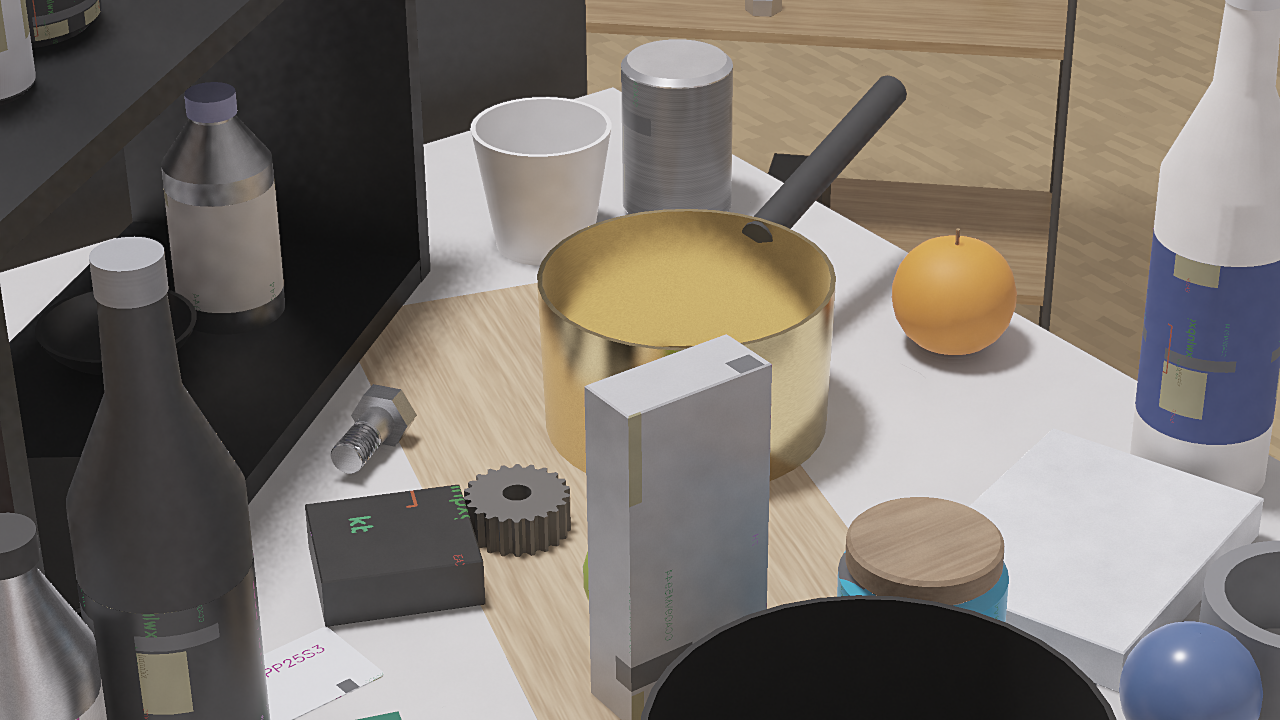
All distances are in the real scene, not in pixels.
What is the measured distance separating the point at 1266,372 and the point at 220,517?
0.60 meters

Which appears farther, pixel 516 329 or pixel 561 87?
pixel 561 87

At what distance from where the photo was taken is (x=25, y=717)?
1.03 m

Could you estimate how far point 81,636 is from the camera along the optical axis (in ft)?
3.44

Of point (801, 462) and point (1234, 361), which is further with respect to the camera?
point (801, 462)

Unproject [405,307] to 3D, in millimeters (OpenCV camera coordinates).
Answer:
(-149, -33, 1598)

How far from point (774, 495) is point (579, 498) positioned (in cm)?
10.9

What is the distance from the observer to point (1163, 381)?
4.497 feet

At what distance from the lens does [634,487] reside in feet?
3.80

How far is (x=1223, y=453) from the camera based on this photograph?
1.38m

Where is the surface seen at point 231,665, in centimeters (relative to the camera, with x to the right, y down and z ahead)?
(-17.7, 13.2, 108.9)

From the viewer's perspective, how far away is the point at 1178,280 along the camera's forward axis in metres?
1.34

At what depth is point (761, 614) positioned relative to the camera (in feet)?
3.65

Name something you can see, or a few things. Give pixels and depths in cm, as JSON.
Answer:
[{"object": "bolt", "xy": [373, 427], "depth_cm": 142.8}, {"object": "pot", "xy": [704, 295], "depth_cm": 152.7}]

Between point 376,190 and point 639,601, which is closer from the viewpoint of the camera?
point 639,601

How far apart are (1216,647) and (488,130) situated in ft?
2.19

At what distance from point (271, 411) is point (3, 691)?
0.45m

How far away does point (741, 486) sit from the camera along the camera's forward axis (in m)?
1.20
